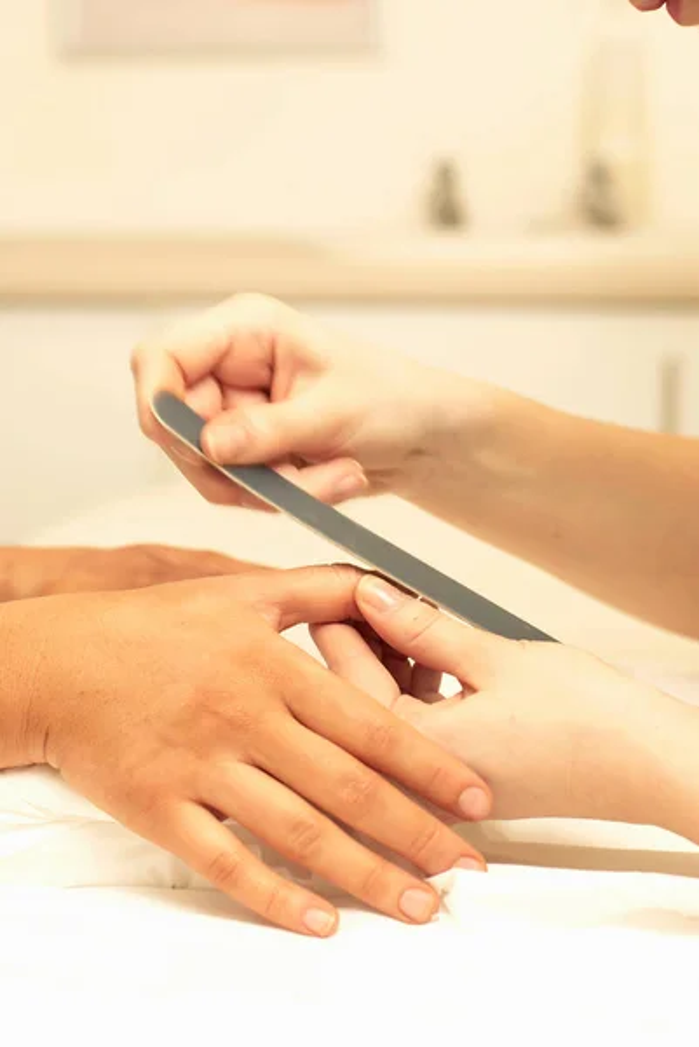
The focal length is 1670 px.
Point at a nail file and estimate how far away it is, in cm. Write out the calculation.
Location: (349, 533)
Edge pixels: (154, 410), (551, 641)
Apparent span = √((551 - 154)² + (641 - 410)²) = 459 px
True span ≈ 15.5 cm
Distance from the camera = focal length × true span / apparent span = 1670 × 15.5 / 459 = 56.4 cm
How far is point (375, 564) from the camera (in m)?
0.56
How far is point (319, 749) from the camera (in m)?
0.53
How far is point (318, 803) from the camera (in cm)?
52.8
